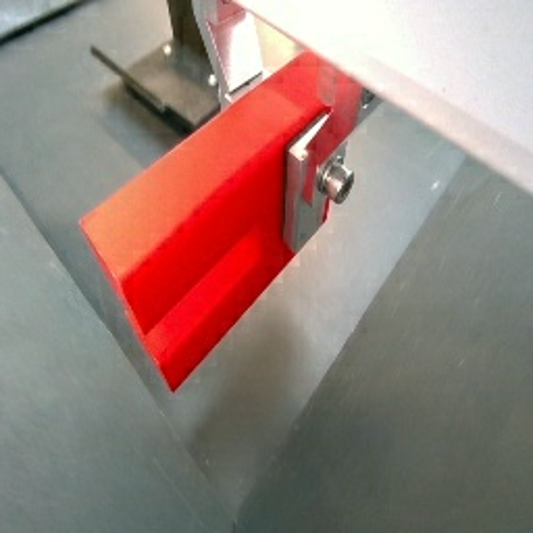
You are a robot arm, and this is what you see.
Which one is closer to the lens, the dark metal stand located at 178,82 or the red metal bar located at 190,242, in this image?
The red metal bar
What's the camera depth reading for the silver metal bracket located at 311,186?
~11.0 centimeters
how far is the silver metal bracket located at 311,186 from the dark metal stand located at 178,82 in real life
~28.5 centimeters
